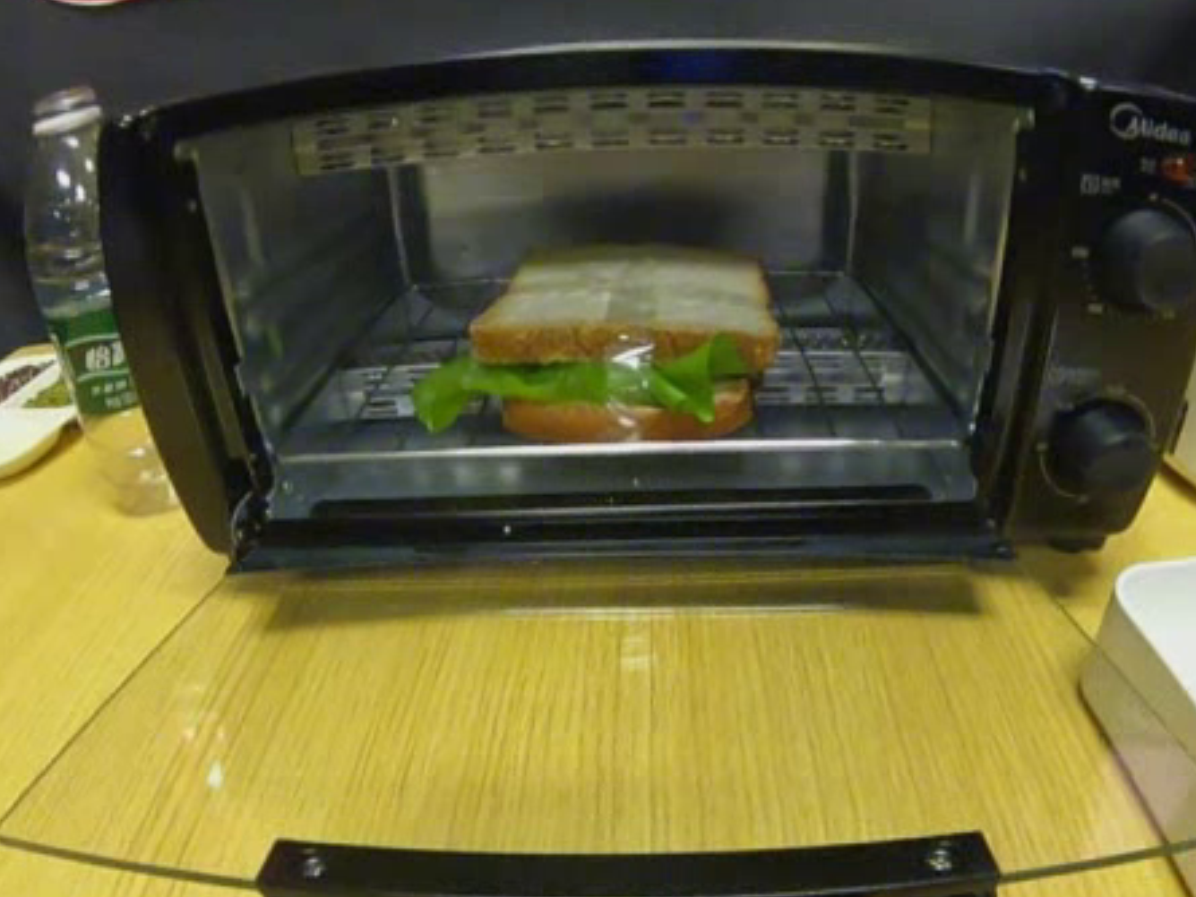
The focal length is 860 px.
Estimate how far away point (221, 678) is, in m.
0.271
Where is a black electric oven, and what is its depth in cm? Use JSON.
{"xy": [952, 200], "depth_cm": 26.9}
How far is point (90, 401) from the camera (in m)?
0.312
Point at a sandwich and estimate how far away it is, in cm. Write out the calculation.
Pixel: (630, 328)
Edge pixels: (471, 343), (775, 343)
Size in the image = 775 - 471 = 304 px
True size ≈ 9.9 cm
Distance = focal length × true size / size in the image = 860 × 9.9 / 304 = 28.0 cm
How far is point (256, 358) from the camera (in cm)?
27.3
